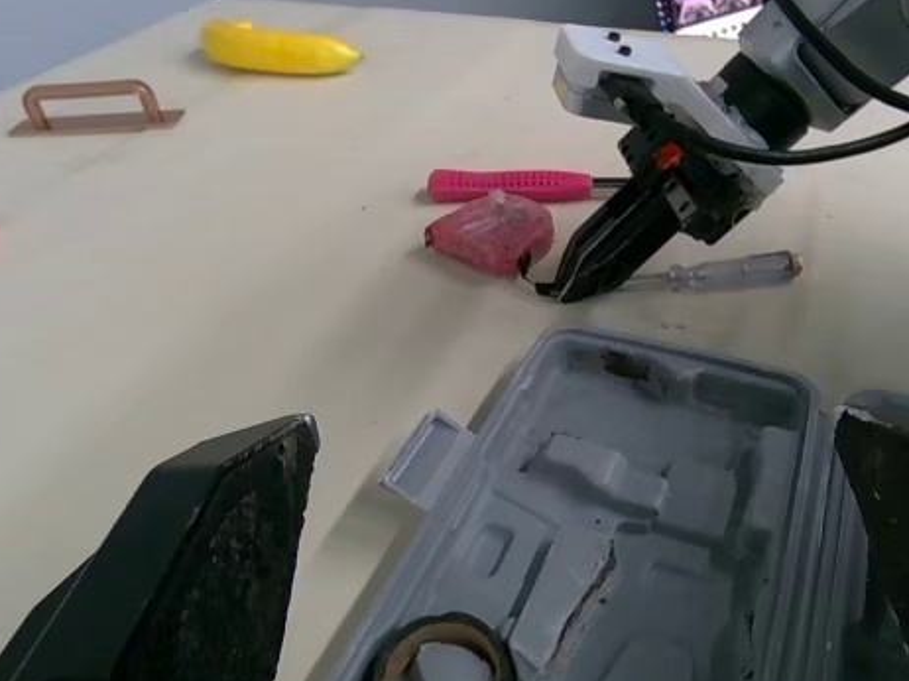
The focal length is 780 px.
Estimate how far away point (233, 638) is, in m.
0.073
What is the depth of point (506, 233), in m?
0.415
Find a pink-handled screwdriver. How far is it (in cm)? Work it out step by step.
Position in the image: (506, 185)
Edge pixels: (427, 186), (595, 186)
Apparent size = 595 - 427 = 168 px
Real size ≈ 10.0 cm
Distance from the camera = focal length * real size / apparent size = 780 * 10.0 / 168 = 46.4 cm
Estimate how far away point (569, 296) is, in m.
0.383
